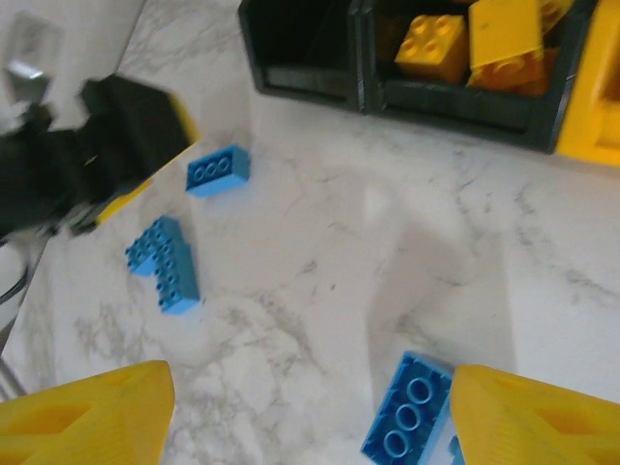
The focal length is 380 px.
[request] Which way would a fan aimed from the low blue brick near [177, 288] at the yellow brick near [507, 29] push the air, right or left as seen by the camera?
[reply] Right
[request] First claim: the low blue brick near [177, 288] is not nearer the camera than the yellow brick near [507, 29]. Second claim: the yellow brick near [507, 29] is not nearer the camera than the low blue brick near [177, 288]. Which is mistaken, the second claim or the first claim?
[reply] The second claim
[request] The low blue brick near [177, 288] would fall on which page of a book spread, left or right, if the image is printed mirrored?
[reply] Right
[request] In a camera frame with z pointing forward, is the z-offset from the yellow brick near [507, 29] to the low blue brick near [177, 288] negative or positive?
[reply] Positive
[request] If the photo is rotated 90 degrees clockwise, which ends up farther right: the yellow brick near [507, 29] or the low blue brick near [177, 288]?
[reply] The yellow brick
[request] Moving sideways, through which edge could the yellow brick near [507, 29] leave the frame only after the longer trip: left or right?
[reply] Left
